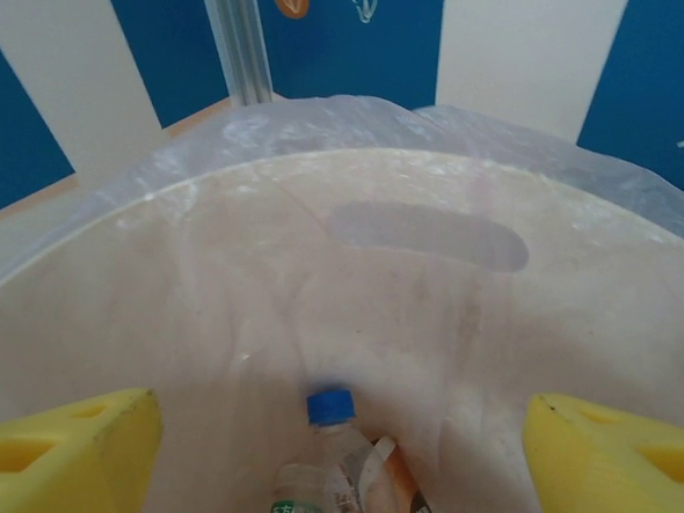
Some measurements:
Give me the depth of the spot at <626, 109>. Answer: The range from the camera to the spot at <626, 109> is 28.9 centimetres.
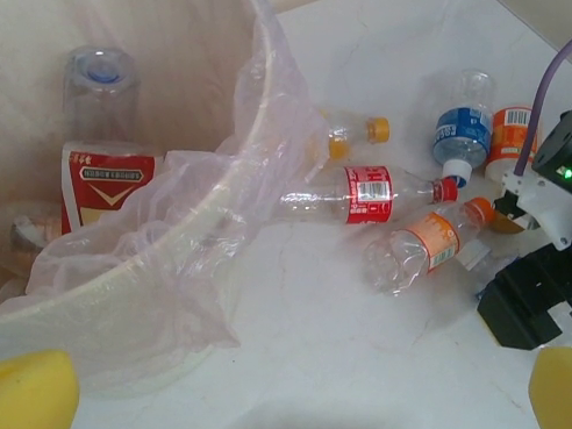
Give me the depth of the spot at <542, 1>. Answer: The range from the camera to the spot at <542, 1> is 73.6 centimetres.
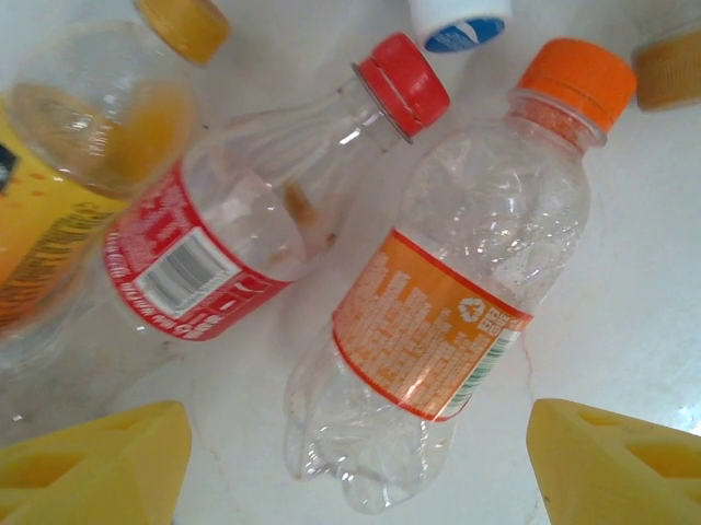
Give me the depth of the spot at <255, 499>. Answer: The range from the camera to the spot at <255, 499> is 21.3 centimetres.
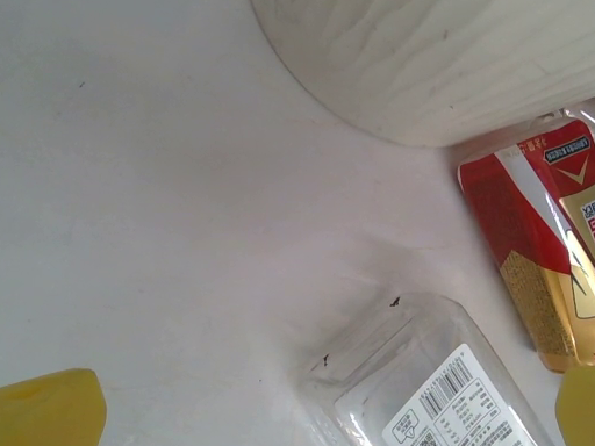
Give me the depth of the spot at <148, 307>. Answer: The range from the camera to the spot at <148, 307> is 21.9 centimetres.
